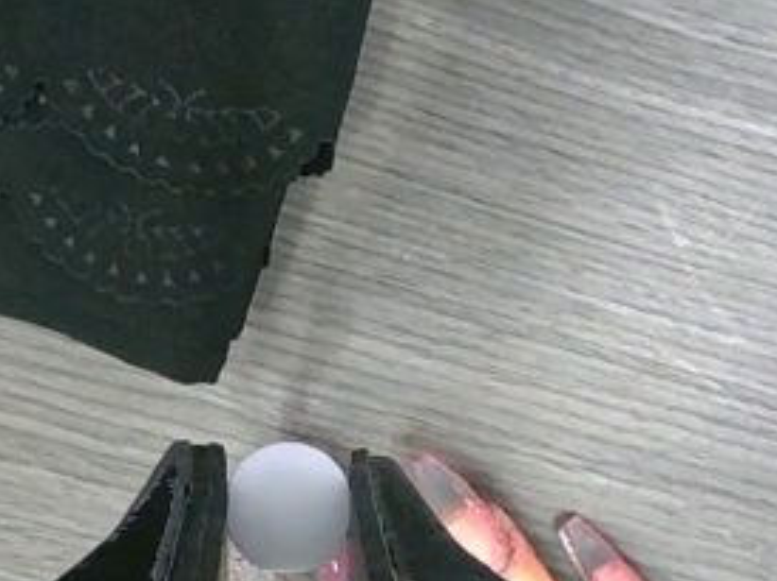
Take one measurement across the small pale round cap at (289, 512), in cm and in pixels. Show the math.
True span ≈ 1.7 cm
Edge pixels: (289, 443), (289, 571)
Apparent span = 571 - 443 = 128 px
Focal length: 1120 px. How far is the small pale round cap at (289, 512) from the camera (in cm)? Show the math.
Distance from the camera = focal length × true span / apparent span = 1120 × 1.7 / 128 = 14.9 cm
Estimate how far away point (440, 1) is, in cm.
15.4
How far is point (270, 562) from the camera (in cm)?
15.3
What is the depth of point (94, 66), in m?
0.143
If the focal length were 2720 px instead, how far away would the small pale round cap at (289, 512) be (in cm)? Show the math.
Distance from the camera = focal length × true span / apparent span = 2720 × 1.7 / 128 = 36.1 cm
